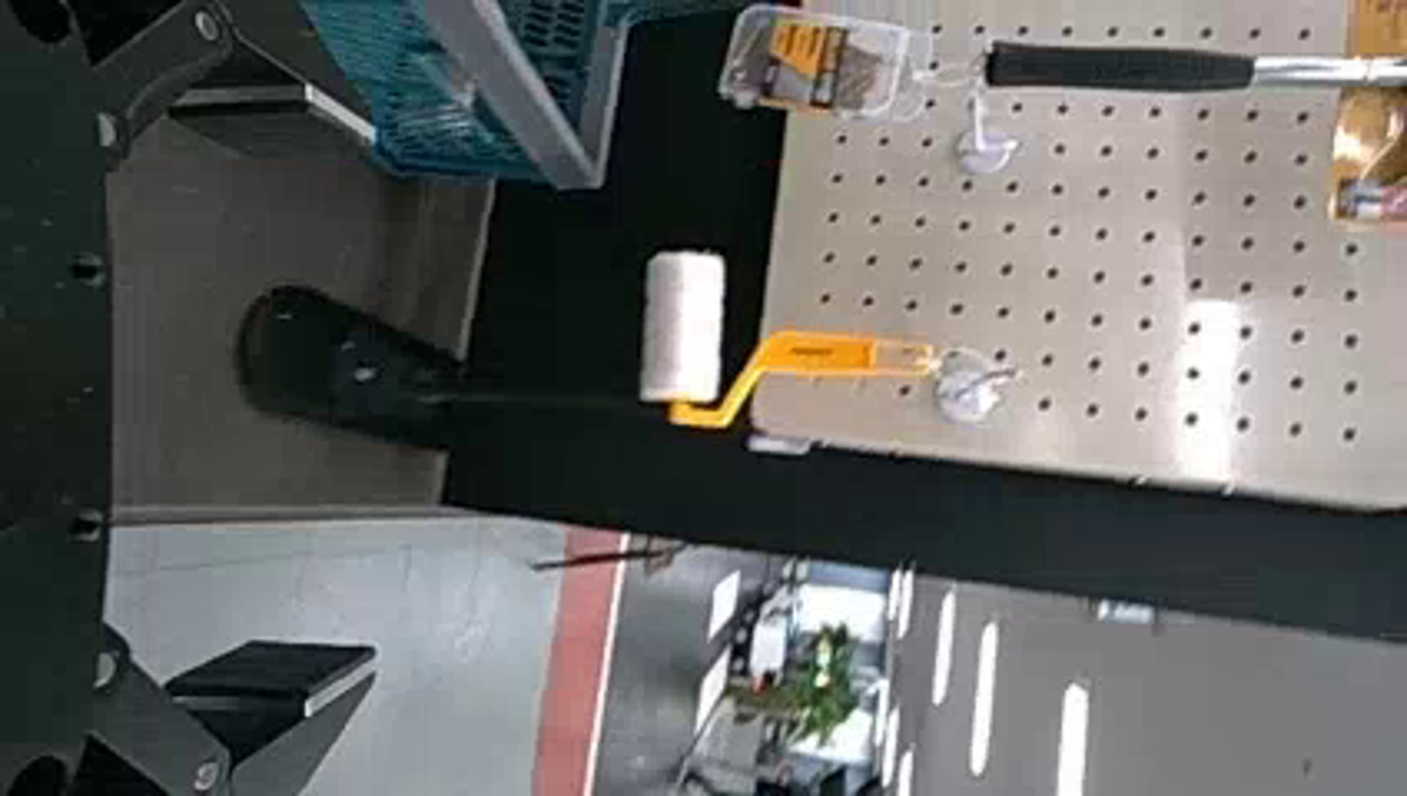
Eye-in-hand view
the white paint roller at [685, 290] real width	4.4cm
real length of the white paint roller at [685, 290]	8.0cm
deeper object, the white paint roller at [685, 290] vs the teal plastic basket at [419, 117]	The teal plastic basket
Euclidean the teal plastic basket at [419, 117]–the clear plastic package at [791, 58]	23.8cm
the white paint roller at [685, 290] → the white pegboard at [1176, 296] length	31.5cm
